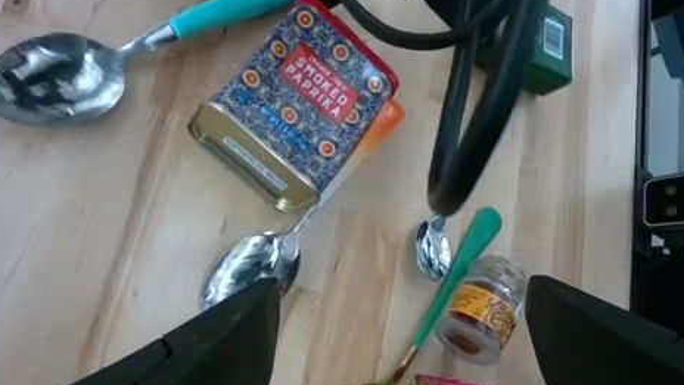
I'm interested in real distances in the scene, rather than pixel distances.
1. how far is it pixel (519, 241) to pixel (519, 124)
3.5 in
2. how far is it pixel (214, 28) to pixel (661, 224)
14.5 in
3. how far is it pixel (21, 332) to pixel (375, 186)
7.2 in
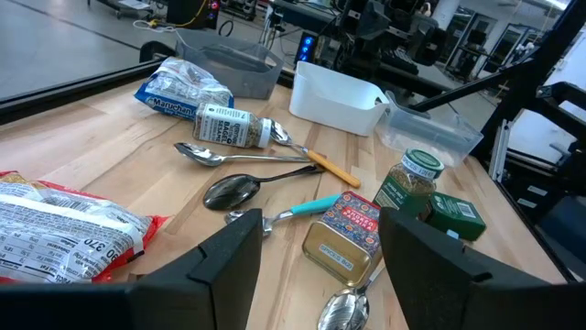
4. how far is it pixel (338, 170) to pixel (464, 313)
15.5 in
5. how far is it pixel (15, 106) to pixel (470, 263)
18.0 in
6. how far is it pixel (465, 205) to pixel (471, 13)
186.0 in
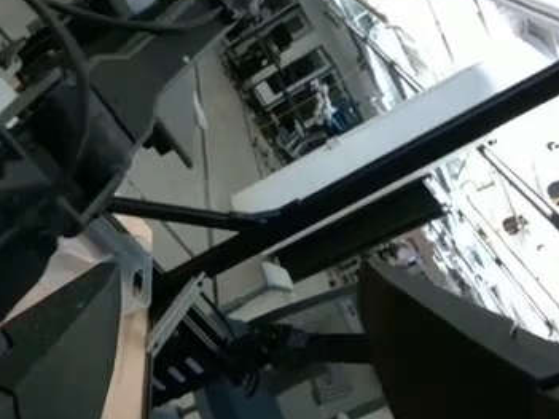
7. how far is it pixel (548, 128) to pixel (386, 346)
190.6 in
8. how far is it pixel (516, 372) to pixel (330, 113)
198.6 in
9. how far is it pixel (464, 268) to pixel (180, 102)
151.8 in
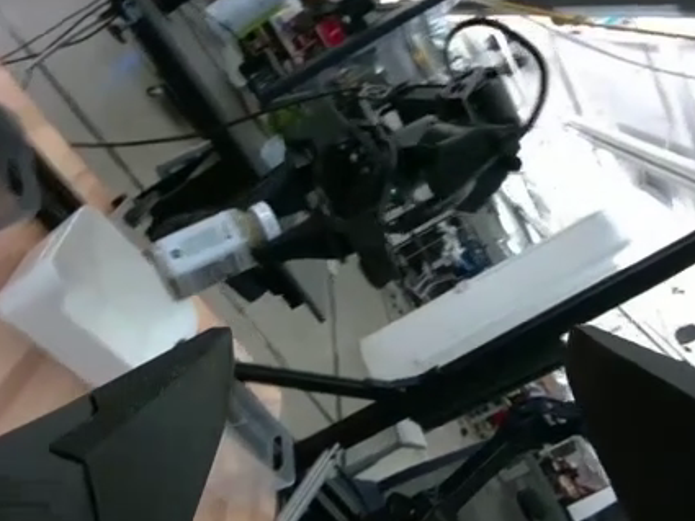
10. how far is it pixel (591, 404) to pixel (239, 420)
28.4 in
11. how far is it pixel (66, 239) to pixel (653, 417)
23.4 in
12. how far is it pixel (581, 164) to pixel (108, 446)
197.8 in
